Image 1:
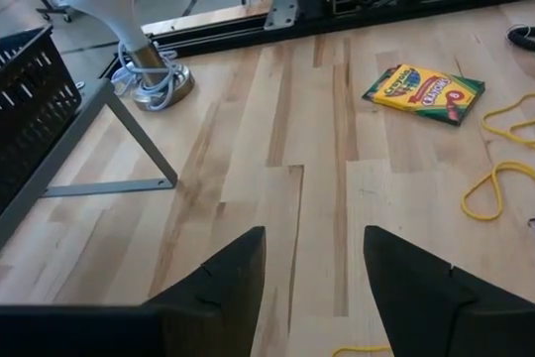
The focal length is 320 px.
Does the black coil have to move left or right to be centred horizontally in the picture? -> left
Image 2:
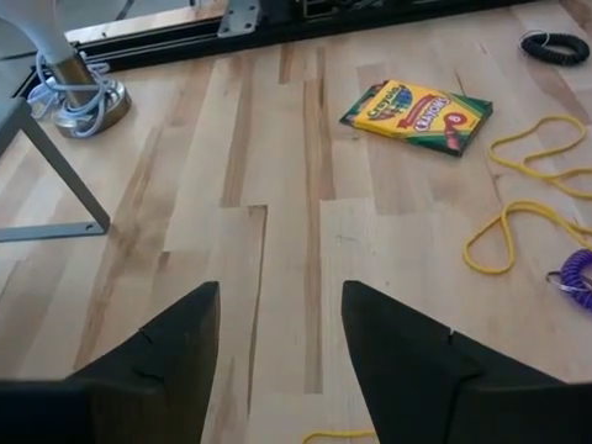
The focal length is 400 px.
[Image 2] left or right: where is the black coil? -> right
